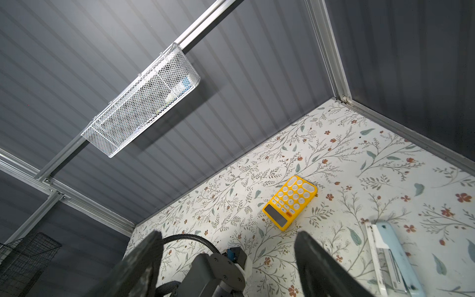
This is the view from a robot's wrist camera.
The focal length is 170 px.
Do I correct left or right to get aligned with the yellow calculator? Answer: right
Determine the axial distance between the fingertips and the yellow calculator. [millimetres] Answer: 269 mm
